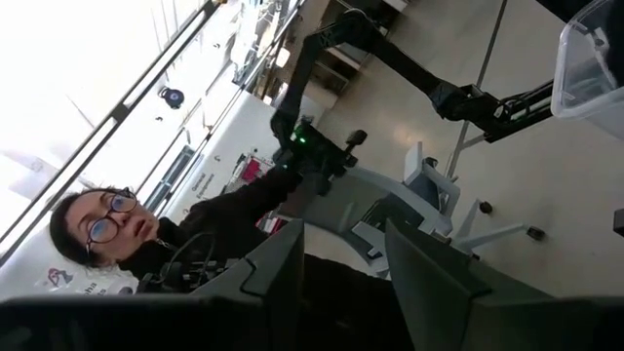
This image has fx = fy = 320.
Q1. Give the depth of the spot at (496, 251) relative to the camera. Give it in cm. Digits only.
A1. 159.0

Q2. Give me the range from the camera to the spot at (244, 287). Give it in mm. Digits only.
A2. 60

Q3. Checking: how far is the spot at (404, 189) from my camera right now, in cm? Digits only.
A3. 135.2

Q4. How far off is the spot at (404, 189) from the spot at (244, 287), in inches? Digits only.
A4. 53.3

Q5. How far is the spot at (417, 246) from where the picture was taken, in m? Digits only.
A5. 0.081

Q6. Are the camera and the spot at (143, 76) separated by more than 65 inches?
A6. Yes

